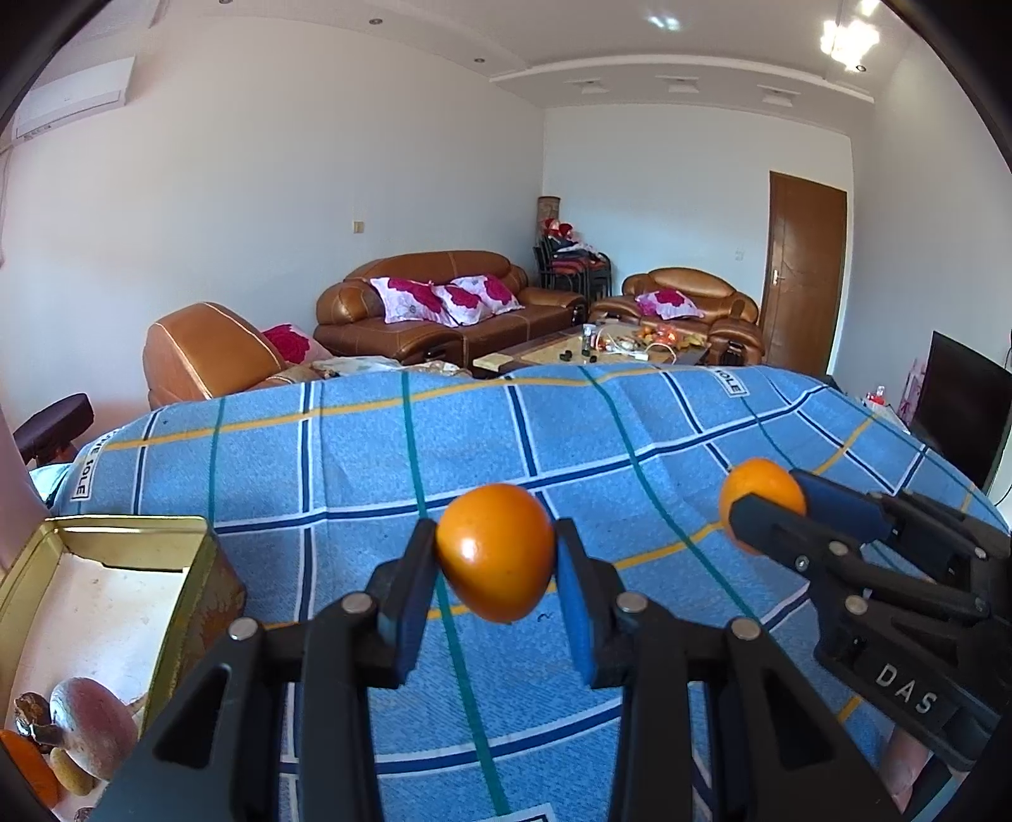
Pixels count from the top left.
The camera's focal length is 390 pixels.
Locate the blue checked cloth at x=314, y=480 first; is the orange at x=493, y=535 on its left or right side in the image?
Right.
Based on the image, is the orange at x=493, y=535 less than 7 centimetres across?
Yes.
Measured from the camera, is the blue checked cloth at x=314, y=480 closer or farther than the orange at x=493, y=535?
Farther.
